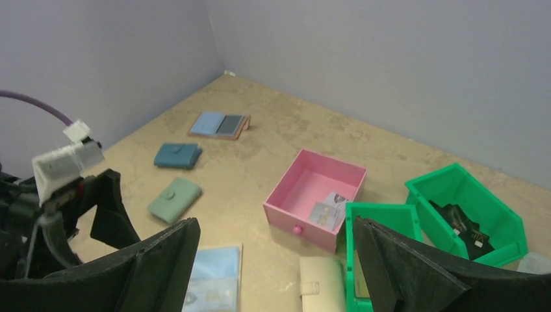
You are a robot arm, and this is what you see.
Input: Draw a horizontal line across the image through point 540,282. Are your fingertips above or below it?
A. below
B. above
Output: B.
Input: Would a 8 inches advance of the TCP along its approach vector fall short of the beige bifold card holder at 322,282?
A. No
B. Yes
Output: A.
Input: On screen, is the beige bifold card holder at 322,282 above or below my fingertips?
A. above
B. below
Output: B.
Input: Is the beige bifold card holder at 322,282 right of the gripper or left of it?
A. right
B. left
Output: A.
